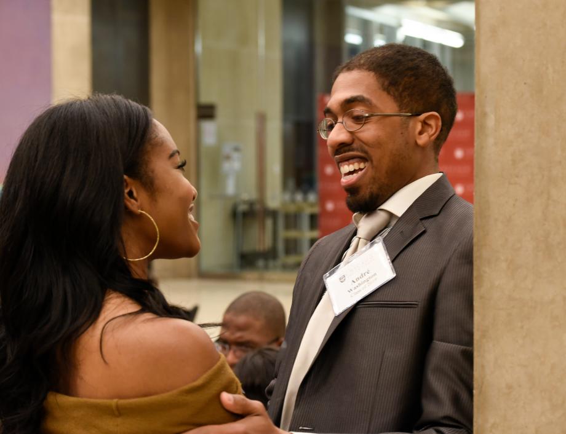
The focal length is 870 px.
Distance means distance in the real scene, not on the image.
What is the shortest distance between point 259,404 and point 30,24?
370 inches

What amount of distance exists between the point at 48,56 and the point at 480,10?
31.5ft

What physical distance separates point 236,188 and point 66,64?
3.77 metres

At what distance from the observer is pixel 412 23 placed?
12.2 meters

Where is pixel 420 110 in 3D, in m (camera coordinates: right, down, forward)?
(0.36, -0.28, 2.31)

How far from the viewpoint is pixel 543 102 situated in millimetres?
1593

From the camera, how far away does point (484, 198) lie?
5.44 feet

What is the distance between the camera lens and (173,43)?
14219 millimetres

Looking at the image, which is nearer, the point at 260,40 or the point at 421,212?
the point at 421,212

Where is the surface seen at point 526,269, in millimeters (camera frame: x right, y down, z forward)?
(453, 98, 1623)

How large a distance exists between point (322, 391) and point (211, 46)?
12.4 meters

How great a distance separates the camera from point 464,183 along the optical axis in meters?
9.12

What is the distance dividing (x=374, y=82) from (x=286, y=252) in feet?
36.7

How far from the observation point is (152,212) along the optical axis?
73.2 inches

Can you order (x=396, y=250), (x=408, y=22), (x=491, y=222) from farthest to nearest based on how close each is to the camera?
(x=408, y=22), (x=396, y=250), (x=491, y=222)

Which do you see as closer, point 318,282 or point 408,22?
point 318,282

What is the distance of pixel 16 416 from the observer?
174 cm

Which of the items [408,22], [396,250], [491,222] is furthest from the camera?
[408,22]

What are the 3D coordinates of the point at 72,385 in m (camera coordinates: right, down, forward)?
(-0.41, 0.33, 1.71)

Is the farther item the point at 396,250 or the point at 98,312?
the point at 396,250

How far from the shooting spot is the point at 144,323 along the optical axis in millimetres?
1671

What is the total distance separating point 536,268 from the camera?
1612 mm

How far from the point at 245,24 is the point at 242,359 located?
1083cm
